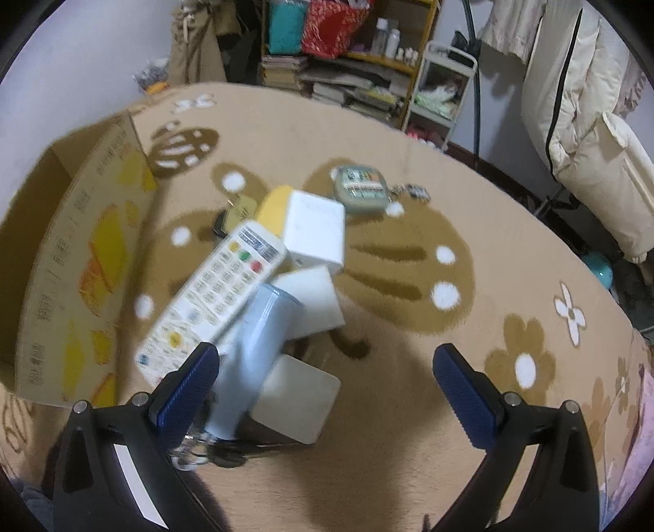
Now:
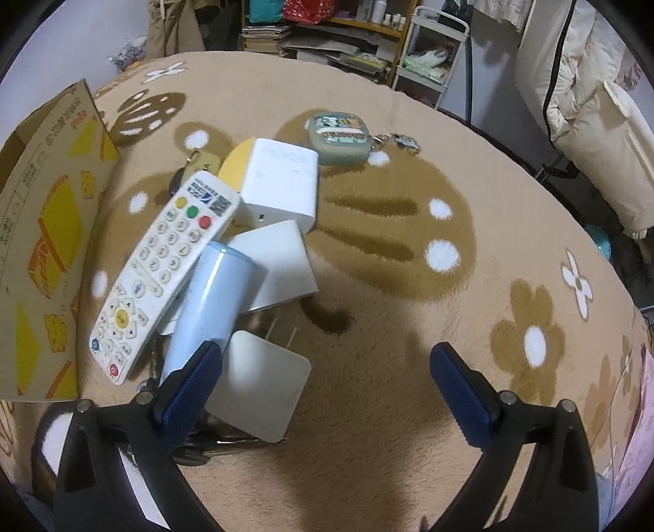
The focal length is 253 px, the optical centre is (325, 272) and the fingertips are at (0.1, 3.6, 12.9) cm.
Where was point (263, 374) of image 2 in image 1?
[301, 389]
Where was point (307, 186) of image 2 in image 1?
[336, 237]
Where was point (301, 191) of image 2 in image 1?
[331, 241]
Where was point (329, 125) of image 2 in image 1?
[353, 179]
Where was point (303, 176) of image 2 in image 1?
[334, 228]
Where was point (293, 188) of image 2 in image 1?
[325, 238]
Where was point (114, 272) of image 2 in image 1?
[160, 298]
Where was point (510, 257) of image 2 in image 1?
[505, 295]
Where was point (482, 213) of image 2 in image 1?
[481, 257]
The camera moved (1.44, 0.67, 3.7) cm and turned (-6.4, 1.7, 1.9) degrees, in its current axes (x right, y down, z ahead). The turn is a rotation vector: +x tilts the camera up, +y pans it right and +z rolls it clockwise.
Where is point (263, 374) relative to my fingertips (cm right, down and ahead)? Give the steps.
In image 1: (301, 389)
Lens distortion: too large to triangulate
Estimated depth ≈ 11.8 cm
Right of the camera ≈ -3.2 cm
Down from the camera ≈ 5.2 cm
Offset = (right, down, depth) − fingertips = (-3.2, 5.2, 11.8) − (0.1, 3.6, 12.9) = (-3.3, 1.6, -1.1) cm
Would the fingertips close on that exact spot? maybe
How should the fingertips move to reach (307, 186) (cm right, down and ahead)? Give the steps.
In image 1: (336, 237)
Lens distortion: too large to triangulate
Estimated depth ≈ 16.3 cm
Right of the camera ≈ -1.2 cm
Down from the camera ≈ -5.8 cm
Offset = (right, down, depth) − fingertips = (-1.2, -5.8, 16.3) − (0.1, 3.6, 12.9) = (-1.3, -9.4, 3.4) cm
Would the fingertips close on that exact spot? no
